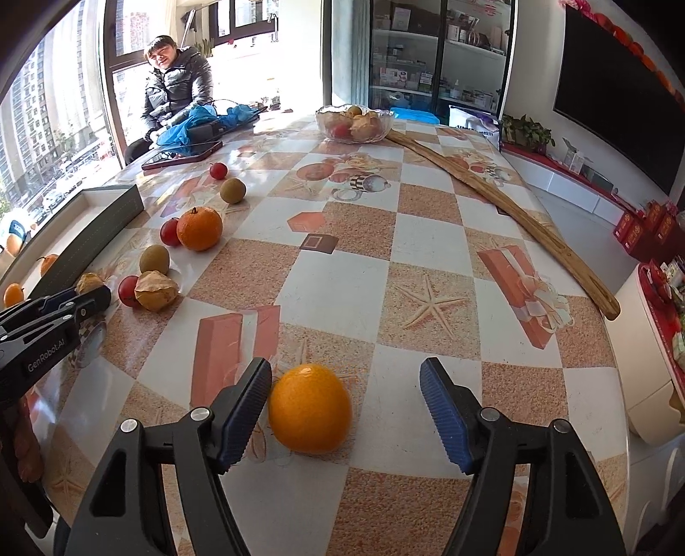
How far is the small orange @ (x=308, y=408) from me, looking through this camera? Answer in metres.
0.091 m

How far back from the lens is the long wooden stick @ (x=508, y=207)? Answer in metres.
0.228 m

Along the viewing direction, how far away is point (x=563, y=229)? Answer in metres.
1.243 m

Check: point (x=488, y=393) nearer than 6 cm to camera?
no

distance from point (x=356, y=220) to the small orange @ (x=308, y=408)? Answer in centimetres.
15.9 cm

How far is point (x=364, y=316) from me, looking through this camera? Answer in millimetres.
150 mm

